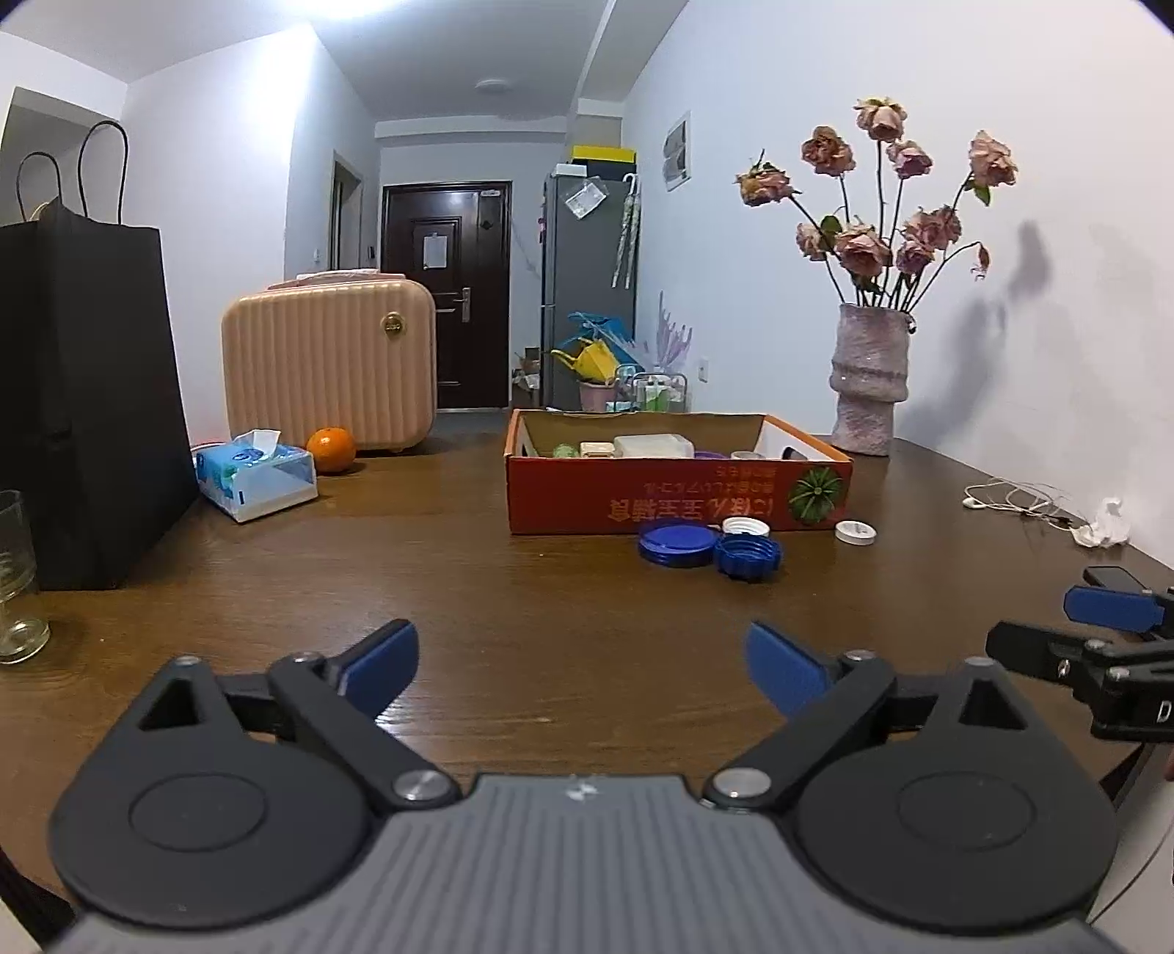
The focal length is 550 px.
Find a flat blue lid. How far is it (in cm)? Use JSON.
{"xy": [677, 545], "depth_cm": 43.1}
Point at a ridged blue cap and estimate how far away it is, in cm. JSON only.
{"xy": [749, 556], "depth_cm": 40.2}
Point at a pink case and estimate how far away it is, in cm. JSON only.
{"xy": [327, 368], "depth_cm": 65.4}
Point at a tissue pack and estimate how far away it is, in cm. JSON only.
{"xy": [254, 474], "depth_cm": 47.6}
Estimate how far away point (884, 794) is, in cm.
5.2
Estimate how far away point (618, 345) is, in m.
2.750
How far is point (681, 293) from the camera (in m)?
2.390
